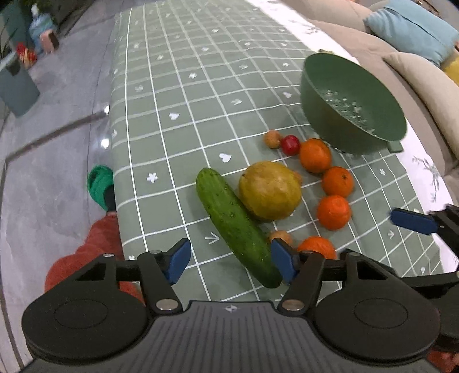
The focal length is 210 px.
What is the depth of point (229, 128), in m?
0.298
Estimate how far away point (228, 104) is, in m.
0.317
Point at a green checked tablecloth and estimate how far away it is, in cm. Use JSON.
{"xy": [178, 94], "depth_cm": 31.9}
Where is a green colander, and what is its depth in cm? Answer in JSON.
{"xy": [352, 106], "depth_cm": 34.6}
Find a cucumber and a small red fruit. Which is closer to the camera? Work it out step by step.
Cucumber: pixel (235, 224), depth ≈ 21.0 cm
Small red fruit: pixel (290, 145), depth ≈ 27.1 cm
Compare the depths: 21.0 < 27.1
Closer: cucumber
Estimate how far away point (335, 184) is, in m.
0.244
